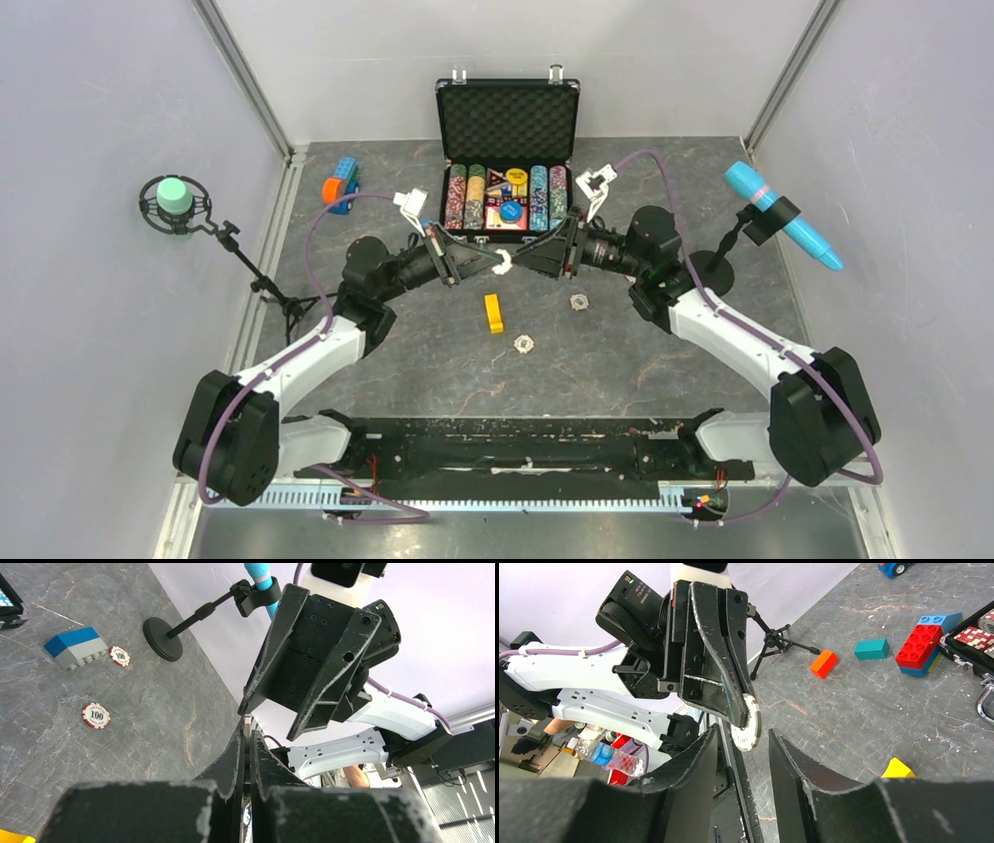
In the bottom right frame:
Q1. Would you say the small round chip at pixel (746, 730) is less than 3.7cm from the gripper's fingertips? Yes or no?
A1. yes

